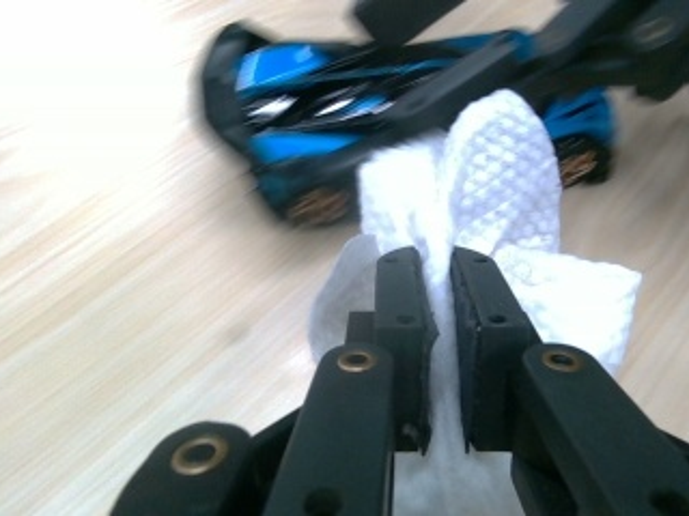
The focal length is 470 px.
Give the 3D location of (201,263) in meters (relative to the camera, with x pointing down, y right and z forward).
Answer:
(0.002, -0.044, 0.151)

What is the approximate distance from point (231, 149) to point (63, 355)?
7.3cm

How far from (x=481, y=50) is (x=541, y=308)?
70mm

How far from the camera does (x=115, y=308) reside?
142 millimetres

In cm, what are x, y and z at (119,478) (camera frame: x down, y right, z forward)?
(5.4, -5.4, 11.8)

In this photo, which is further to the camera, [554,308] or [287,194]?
[287,194]

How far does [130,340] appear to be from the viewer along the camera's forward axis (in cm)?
13.7

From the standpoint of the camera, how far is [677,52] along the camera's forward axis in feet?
0.319

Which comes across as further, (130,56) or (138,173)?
(130,56)

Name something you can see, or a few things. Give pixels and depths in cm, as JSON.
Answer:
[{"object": "crumpled white wipe", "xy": [502, 162], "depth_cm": 10.2}]

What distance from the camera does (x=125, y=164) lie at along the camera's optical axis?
0.171m

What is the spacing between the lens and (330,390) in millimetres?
61

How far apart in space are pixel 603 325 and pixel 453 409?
0.119 feet

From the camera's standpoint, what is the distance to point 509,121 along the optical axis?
103 millimetres

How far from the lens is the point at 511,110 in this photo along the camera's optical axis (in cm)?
10.4

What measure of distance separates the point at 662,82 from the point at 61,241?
174 millimetres

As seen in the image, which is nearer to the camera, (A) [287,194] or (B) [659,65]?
(B) [659,65]

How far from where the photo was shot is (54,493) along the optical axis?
11.7 cm
